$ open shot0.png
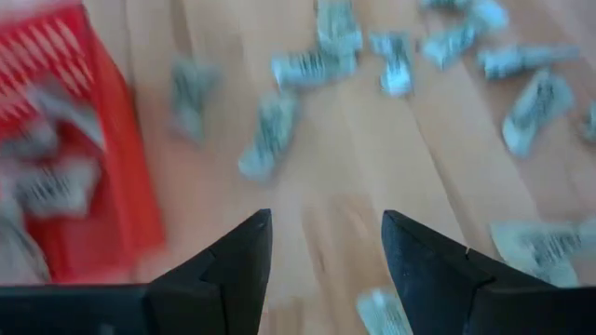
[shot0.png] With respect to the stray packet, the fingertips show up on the left side of the frame.
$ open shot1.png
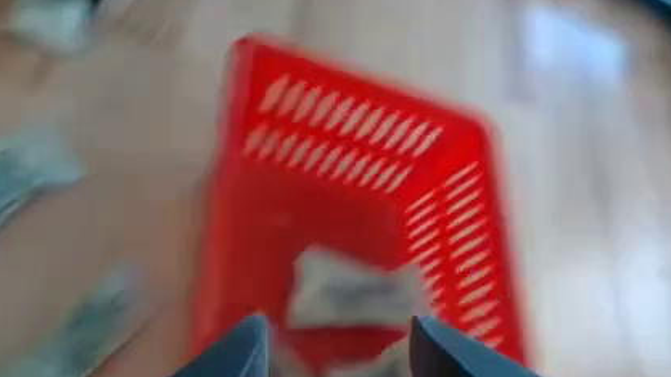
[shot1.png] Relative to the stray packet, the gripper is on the right.
